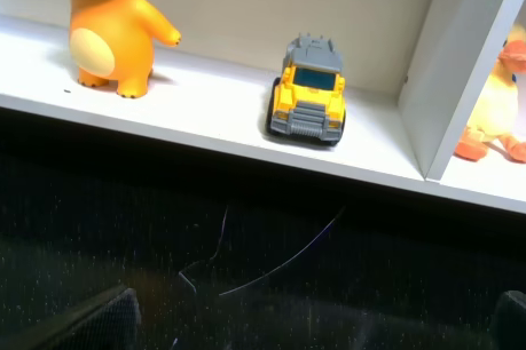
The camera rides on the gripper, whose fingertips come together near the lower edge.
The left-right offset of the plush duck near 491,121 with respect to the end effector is 17.0cm to the right.
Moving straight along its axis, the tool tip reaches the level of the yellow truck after 21.7cm.
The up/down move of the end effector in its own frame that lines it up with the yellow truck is 0.7cm up.
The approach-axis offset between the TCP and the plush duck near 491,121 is 29.1cm.
